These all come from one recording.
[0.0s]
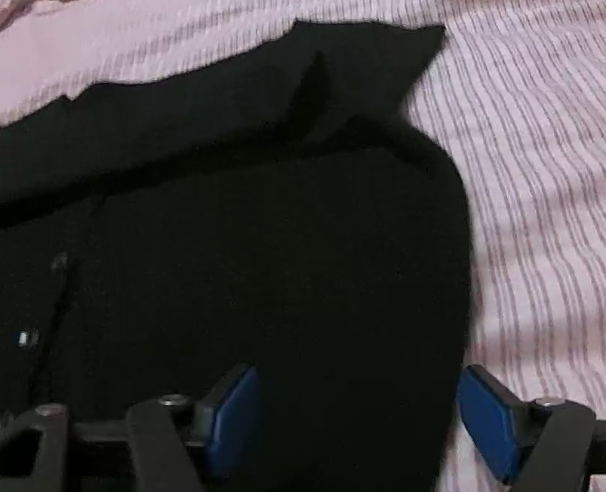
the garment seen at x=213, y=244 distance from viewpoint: 27.5 cm.
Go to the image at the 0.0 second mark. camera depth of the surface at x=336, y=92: 35.1 cm.
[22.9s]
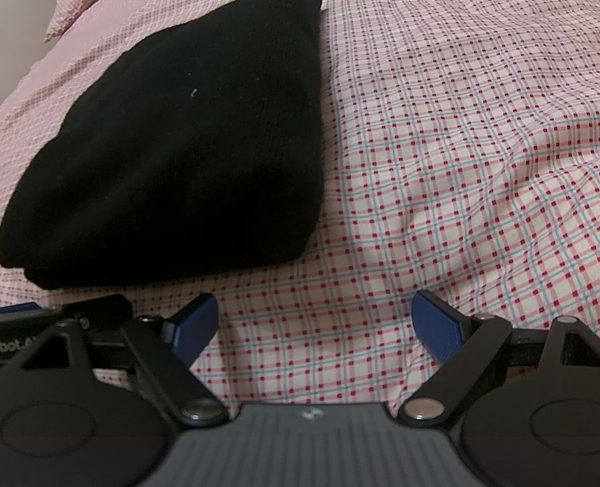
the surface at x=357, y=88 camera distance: 20.0 cm.
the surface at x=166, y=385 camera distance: 6.6 cm.
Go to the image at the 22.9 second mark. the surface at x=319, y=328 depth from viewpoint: 13.9 cm.
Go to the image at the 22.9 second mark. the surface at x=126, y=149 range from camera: 14.6 cm.
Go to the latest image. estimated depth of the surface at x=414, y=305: 12.3 cm.
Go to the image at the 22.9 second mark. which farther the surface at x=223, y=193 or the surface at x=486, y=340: The surface at x=223, y=193.
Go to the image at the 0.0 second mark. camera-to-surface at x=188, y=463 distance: 7.7 cm.
